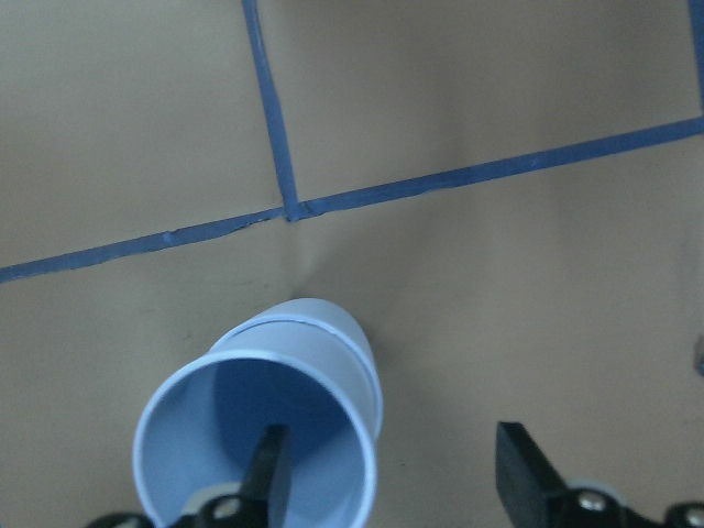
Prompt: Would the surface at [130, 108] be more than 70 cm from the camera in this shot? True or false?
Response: false

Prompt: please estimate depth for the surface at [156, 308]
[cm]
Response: 31.3 cm

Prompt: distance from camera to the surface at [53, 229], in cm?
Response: 31.2 cm

